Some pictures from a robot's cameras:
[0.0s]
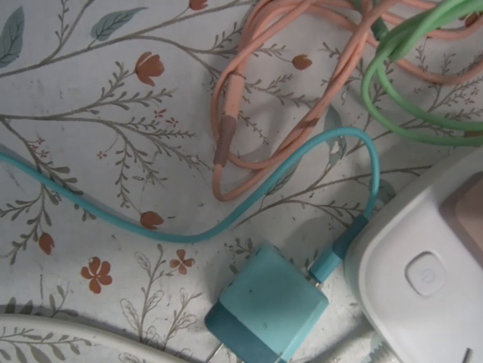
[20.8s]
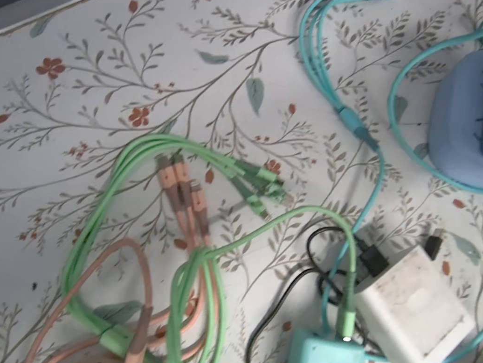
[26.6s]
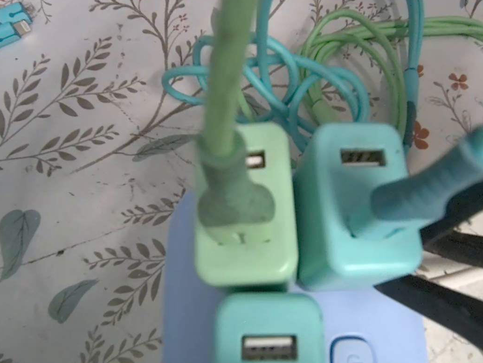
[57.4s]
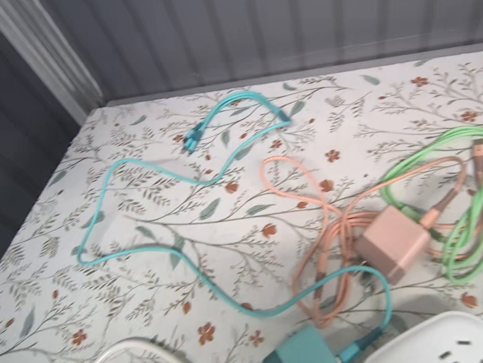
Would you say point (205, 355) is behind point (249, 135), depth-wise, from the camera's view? no
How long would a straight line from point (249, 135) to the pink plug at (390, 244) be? 22.5 centimeters
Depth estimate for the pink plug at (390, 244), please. 23.2 centimeters
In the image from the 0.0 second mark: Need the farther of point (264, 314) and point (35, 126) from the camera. point (35, 126)
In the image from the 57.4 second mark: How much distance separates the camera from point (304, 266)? 27.4 centimeters
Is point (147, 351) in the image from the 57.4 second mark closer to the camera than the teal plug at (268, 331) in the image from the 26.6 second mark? no
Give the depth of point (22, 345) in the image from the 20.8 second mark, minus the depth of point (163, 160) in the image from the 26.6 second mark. 3.1 centimeters
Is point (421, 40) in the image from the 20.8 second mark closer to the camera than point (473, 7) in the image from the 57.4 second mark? yes
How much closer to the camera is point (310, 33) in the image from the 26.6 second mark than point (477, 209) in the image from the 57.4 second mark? 5.7 centimeters
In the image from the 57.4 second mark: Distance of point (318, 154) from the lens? 35.2 centimeters
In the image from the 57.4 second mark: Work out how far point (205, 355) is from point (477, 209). 25.4 centimeters
